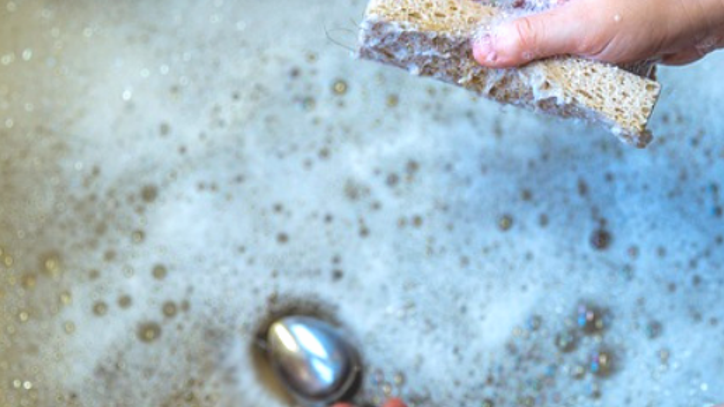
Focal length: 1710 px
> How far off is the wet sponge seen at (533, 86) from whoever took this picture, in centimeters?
Close to 64.9 centimeters.
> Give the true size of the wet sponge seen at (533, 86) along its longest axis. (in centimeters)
Roughly 11.3 centimeters.
